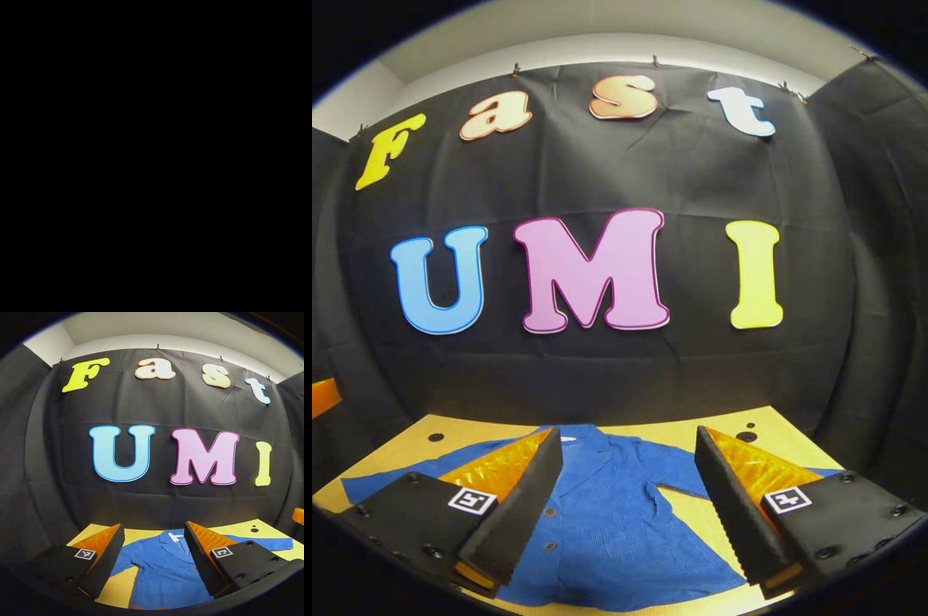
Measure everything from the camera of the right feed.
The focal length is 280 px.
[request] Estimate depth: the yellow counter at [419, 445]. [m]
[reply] 0.520 m.
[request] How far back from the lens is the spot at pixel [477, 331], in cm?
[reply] 66.1 cm.
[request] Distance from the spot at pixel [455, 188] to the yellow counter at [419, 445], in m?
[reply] 0.825 m.
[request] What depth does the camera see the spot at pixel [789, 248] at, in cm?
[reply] 63.5 cm.
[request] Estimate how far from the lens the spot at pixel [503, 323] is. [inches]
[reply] 25.9 in.
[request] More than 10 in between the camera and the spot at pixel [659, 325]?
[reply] Yes.
